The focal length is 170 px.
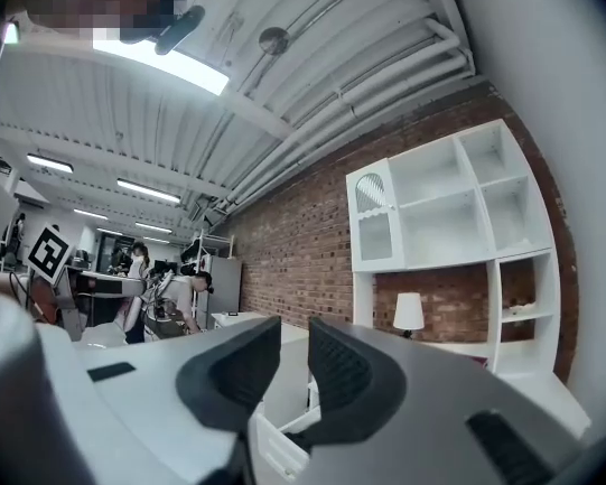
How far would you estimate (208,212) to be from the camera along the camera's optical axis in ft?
11.23

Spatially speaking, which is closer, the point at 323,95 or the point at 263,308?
the point at 323,95

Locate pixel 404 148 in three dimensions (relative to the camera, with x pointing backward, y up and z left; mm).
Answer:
(-1129, 739, -817)

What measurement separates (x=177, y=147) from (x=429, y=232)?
314.4 cm

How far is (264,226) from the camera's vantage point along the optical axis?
244.2 cm

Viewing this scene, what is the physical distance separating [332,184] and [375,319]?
4.180ft

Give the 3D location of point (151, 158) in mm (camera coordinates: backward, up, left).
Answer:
(-2042, 1388, 2510)

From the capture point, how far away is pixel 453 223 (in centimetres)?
80.2

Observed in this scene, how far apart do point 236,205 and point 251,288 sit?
1507 mm

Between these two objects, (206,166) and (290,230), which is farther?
(206,166)

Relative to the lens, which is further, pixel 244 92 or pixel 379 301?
pixel 244 92

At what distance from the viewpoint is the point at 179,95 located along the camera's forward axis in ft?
3.93

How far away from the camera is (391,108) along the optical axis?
3.551 ft

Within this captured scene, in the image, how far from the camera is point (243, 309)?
8.263 ft

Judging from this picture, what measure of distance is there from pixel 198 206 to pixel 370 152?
11.625 ft

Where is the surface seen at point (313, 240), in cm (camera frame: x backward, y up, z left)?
(-169.8, 2.2, -10.2)

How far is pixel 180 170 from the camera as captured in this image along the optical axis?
2.49 m

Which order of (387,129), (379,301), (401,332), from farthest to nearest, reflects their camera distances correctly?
(387,129) → (379,301) → (401,332)

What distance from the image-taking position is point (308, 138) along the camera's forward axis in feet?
5.15

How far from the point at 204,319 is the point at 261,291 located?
38.68 inches

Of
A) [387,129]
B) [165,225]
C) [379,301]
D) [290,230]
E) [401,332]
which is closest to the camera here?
[401,332]

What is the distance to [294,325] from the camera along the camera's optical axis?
1673 millimetres

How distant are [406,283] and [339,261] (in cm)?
56.0
